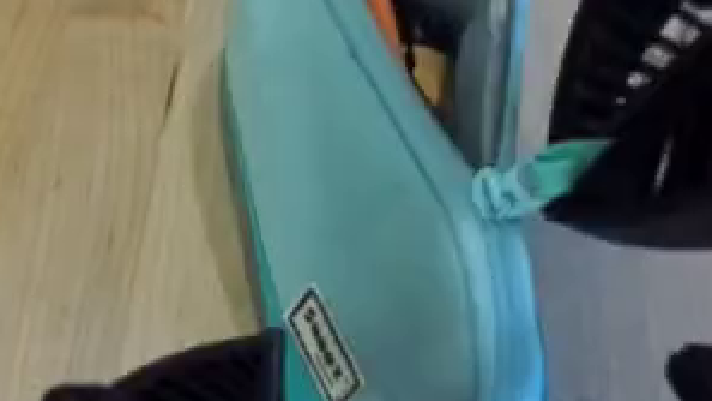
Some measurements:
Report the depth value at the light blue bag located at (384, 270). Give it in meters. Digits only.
0.227

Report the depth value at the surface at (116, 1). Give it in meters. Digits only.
0.361

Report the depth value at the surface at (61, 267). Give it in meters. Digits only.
0.294

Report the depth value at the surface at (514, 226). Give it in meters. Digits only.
0.212

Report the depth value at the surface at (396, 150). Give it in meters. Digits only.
0.226

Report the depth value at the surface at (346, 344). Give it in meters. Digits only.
0.240

